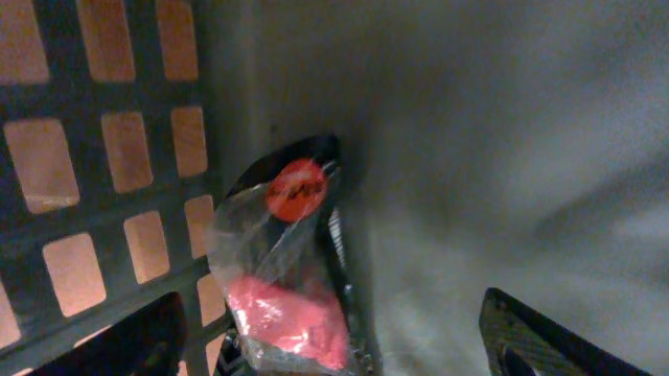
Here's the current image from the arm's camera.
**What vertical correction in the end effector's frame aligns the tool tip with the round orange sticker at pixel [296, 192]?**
In the gripper frame, the vertical correction needed to align with the round orange sticker at pixel [296, 192] is 0.023 metres up.

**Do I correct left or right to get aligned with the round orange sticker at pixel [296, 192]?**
It's left for the round orange sticker at pixel [296, 192].

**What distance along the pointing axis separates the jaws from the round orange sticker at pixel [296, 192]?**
Around 0.026 metres forward.

